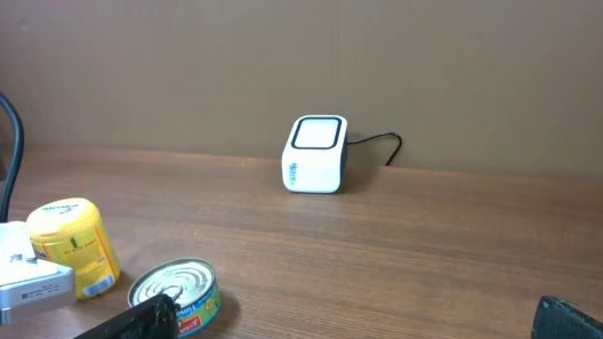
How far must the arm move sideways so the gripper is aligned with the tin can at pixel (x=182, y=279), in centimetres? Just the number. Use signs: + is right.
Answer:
-16.4
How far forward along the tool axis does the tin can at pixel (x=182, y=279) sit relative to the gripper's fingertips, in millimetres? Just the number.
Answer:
202
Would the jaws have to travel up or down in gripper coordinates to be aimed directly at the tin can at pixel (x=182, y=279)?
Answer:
down
